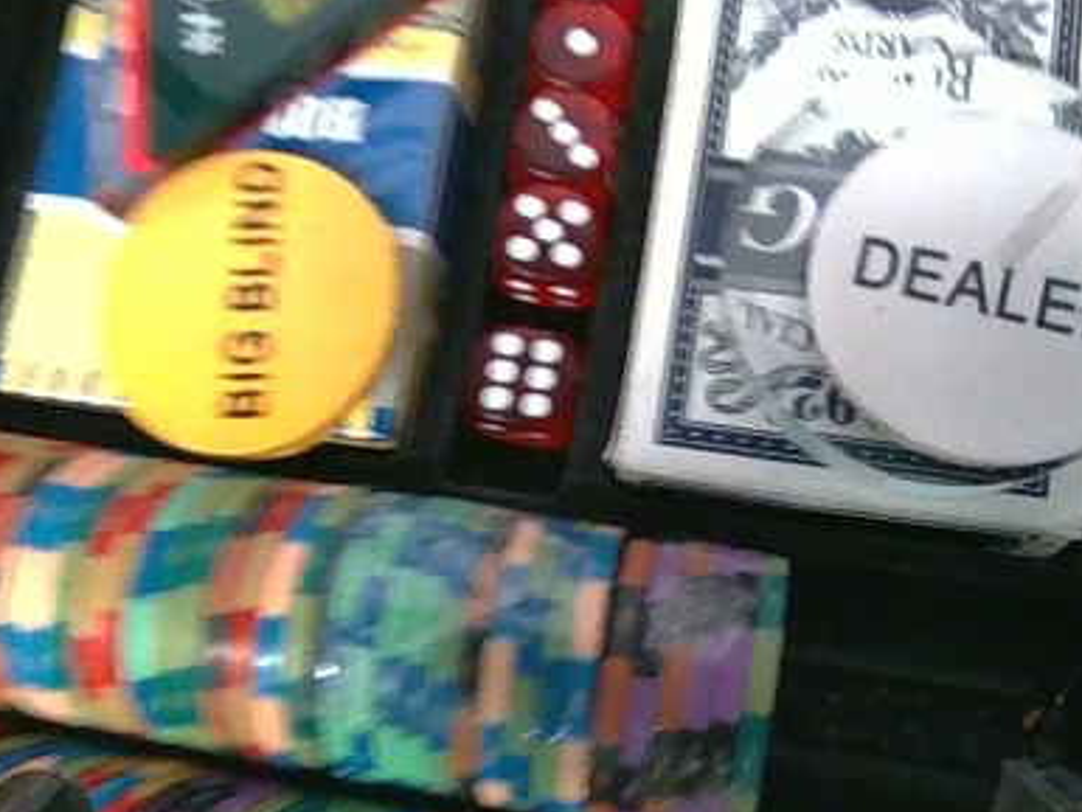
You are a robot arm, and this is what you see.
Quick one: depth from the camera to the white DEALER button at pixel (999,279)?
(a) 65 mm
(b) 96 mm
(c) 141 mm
(c)
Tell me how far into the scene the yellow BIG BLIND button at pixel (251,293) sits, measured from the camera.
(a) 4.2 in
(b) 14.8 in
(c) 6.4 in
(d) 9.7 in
(c)
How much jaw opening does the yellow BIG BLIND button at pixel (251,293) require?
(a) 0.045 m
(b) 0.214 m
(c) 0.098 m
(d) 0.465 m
(a)
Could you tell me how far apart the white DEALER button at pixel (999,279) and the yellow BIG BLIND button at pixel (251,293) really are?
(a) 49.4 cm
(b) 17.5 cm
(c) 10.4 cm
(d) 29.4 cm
(c)
